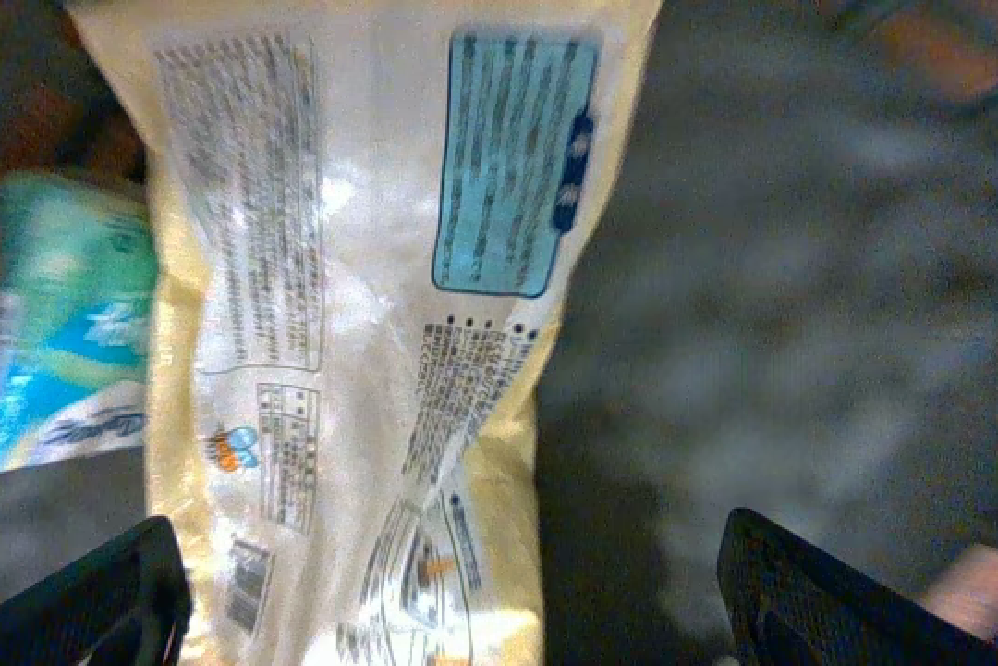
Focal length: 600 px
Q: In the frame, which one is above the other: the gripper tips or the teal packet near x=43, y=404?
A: the teal packet near x=43, y=404
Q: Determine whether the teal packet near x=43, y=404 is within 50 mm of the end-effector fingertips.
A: no
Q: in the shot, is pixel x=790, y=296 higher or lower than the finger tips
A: higher
